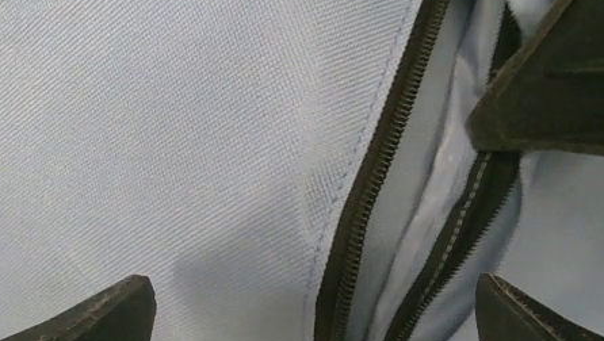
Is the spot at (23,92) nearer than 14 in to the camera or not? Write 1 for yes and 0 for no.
1
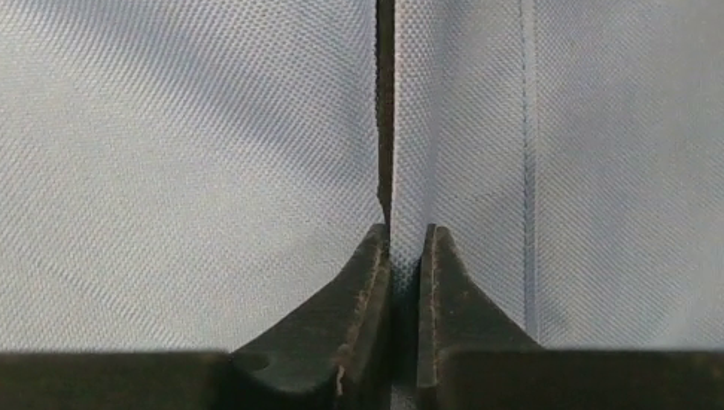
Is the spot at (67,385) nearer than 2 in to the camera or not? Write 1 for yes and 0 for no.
1
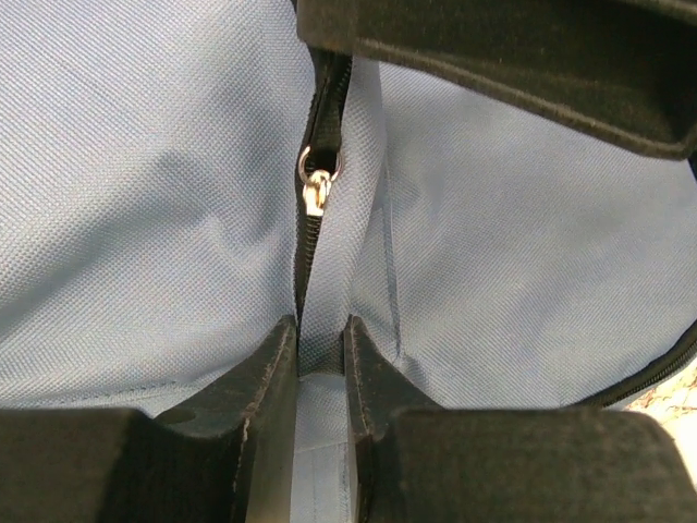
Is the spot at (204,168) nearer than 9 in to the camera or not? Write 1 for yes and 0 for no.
1
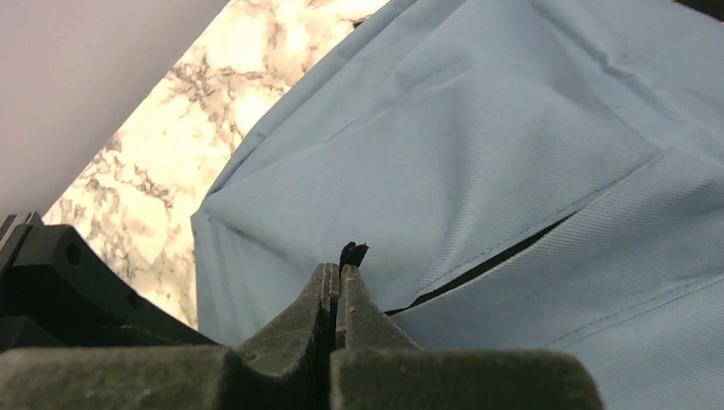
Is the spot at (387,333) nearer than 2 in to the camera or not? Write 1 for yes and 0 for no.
0
